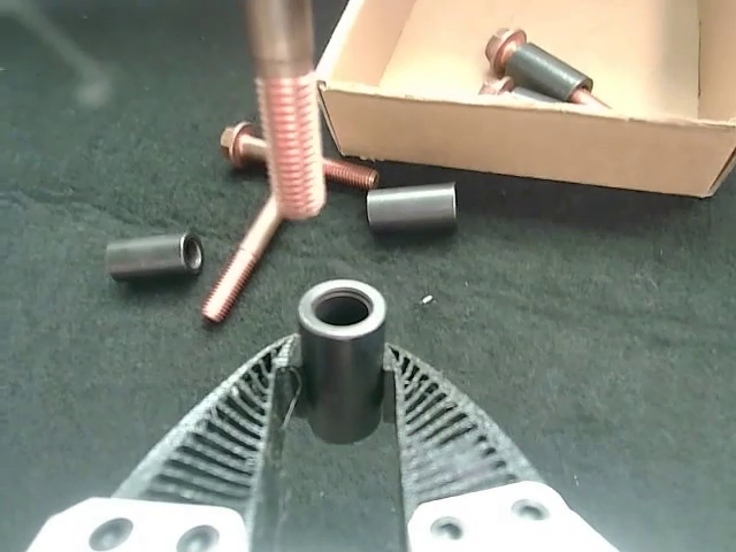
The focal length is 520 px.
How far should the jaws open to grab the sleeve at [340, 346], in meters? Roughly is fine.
0.02 metres
